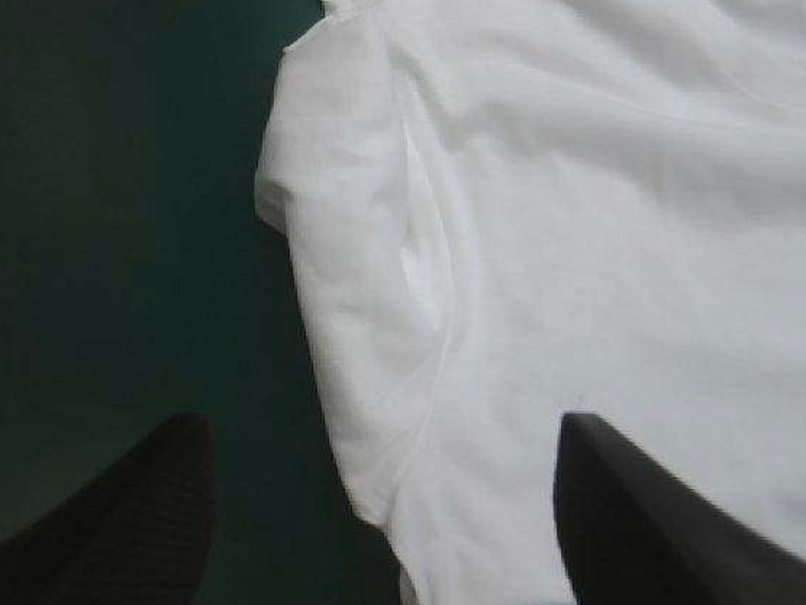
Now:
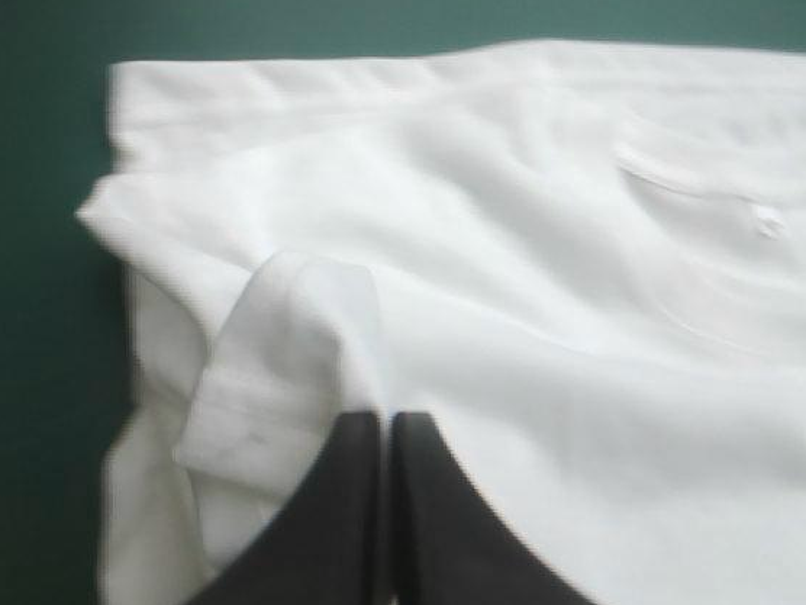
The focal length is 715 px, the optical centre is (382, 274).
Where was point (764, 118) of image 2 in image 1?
out of view
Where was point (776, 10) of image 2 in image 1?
out of view
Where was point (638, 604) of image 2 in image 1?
[718, 292]
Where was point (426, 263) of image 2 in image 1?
[557, 55]
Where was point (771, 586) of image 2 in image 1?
out of view
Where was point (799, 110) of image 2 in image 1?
out of view
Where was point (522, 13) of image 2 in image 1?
out of view
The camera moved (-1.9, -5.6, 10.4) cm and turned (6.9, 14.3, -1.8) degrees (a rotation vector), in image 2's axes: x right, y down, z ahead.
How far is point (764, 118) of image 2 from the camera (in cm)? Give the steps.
Same point in image 1: out of view, so can't triangulate
Estimated depth ≈ 32.5 cm
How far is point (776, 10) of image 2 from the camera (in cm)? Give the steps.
Same point in image 1: out of view, so can't triangulate
Estimated depth ≈ 35.6 cm
